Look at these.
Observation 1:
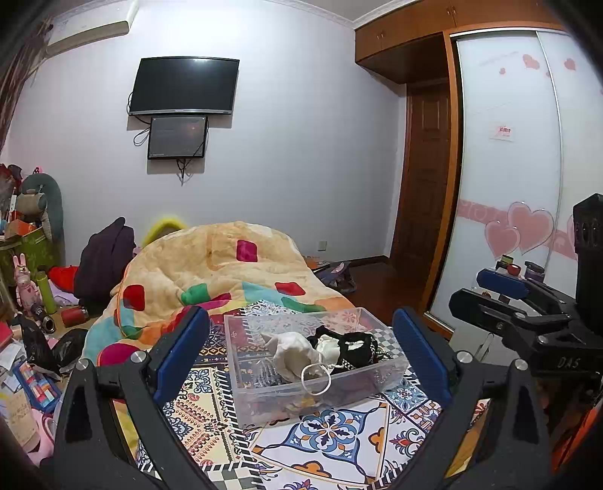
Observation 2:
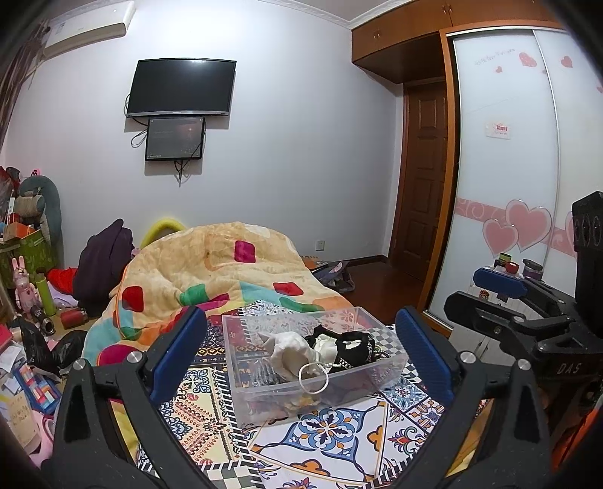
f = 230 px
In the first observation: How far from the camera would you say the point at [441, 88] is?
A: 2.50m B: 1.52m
B
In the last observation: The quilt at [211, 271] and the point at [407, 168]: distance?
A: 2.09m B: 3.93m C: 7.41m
A
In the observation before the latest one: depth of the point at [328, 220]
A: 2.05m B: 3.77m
A
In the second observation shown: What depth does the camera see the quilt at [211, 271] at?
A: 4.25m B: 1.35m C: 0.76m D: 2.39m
C
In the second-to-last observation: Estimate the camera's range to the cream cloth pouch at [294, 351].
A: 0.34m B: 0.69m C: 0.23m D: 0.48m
C
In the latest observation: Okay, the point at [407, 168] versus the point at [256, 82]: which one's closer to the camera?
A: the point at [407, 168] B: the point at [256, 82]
B
